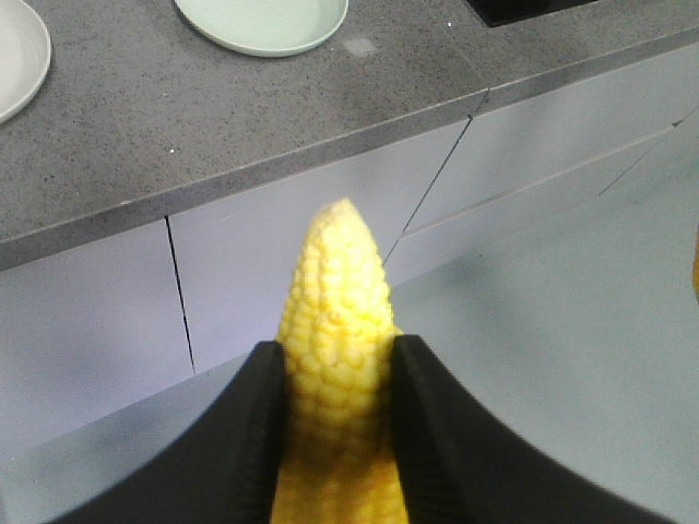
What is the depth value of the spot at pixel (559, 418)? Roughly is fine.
129 centimetres
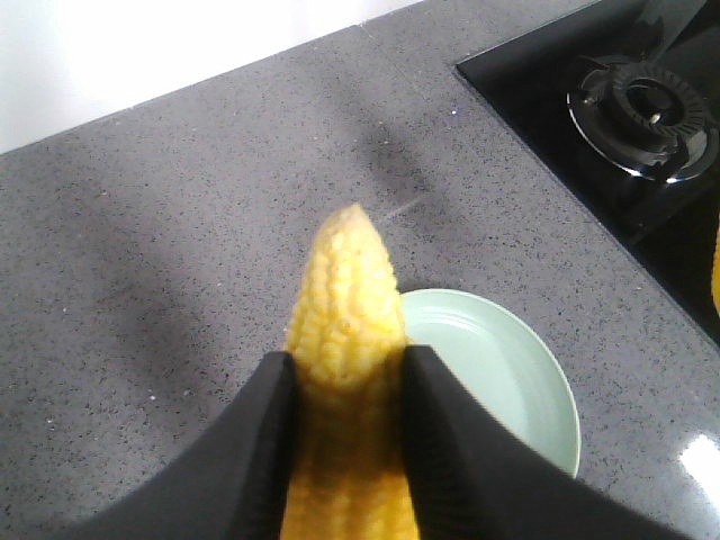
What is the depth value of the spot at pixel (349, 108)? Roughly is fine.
58 centimetres
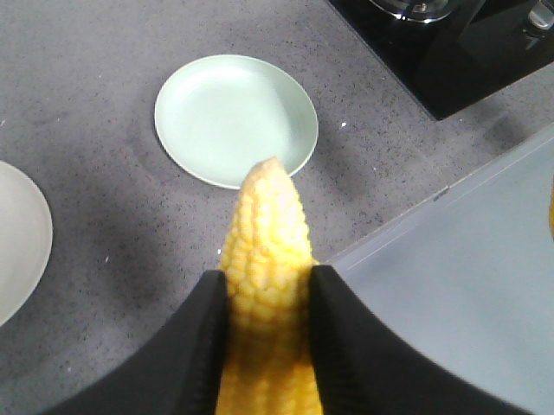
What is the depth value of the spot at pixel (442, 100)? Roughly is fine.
56 centimetres
